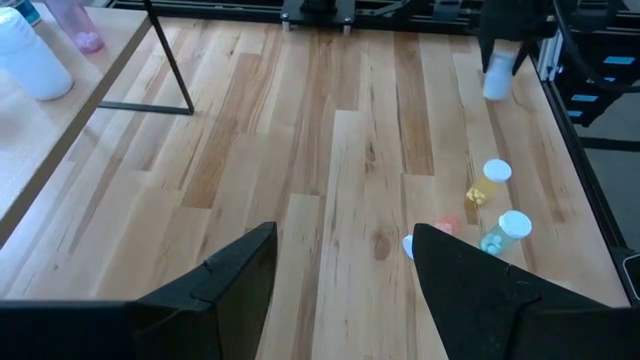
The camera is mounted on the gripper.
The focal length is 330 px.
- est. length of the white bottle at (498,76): 7.0 centimetres
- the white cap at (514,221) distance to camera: 30.5 centimetres
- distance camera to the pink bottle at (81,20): 28.2 centimetres
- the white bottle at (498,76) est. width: 3.5 centimetres
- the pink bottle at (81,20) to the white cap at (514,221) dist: 43.3 centimetres
